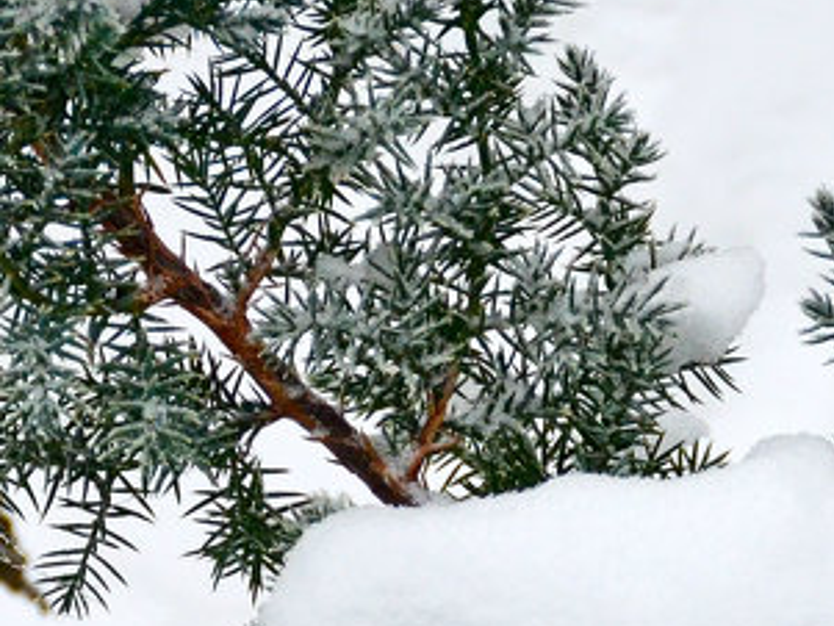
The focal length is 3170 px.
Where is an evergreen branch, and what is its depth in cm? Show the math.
Position in the image: (247, 350)
Edges: (103, 203), (411, 505)
Span in the image = sqrt((411 - 103)^2 + (505 - 203)^2) = 431 px
Physical span: about 9.3 cm
Distance from the camera = focal length * physical span / span in the image = 3170 * 9.3 / 431 = 68.4 cm
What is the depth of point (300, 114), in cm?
68.8
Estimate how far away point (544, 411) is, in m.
0.71
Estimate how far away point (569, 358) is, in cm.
71.0
